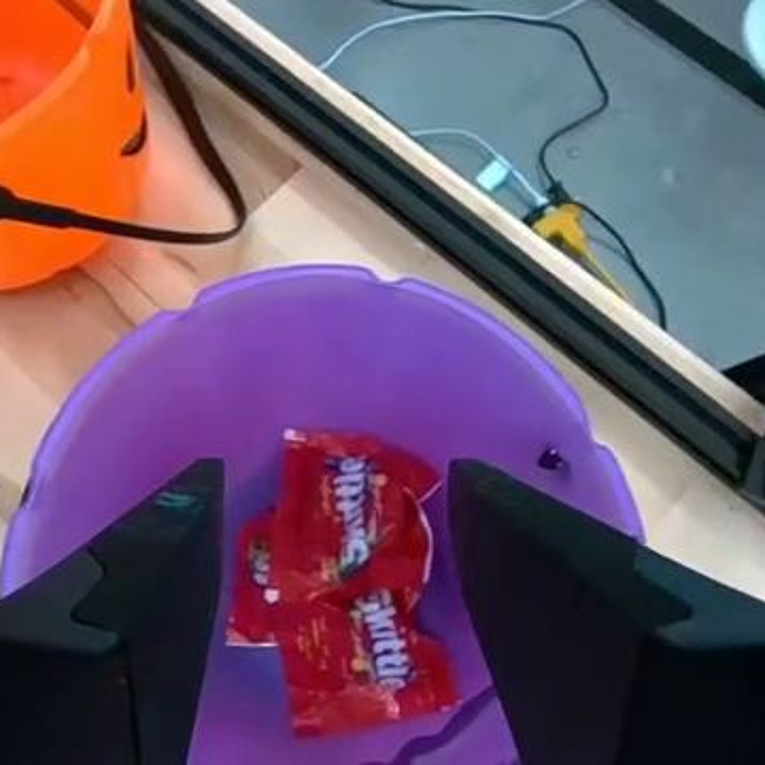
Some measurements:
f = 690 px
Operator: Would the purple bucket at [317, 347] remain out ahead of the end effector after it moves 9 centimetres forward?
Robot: Yes.
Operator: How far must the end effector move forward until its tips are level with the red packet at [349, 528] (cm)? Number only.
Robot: 13.9
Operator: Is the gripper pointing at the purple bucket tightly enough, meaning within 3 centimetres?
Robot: Yes.
